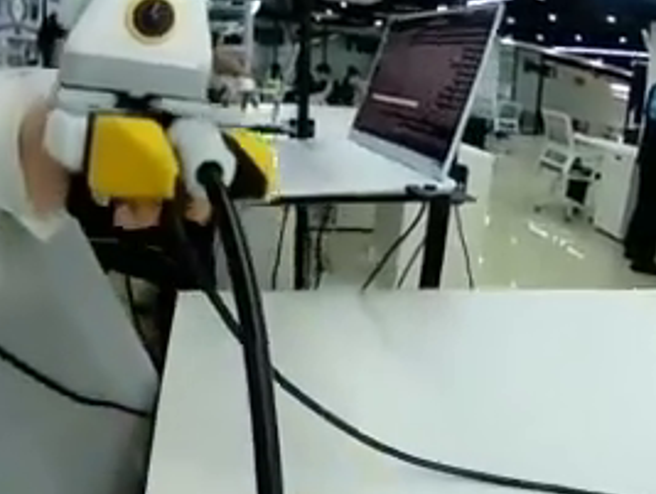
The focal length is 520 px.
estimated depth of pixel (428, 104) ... 27.0 in.
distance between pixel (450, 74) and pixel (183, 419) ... 20.9 in.
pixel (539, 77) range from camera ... 208.7 in.
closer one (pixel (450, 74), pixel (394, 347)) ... Pixel (394, 347).
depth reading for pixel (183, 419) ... 15.8 in.
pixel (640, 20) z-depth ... 194.1 in.
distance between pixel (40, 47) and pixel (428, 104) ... 120.7 in.
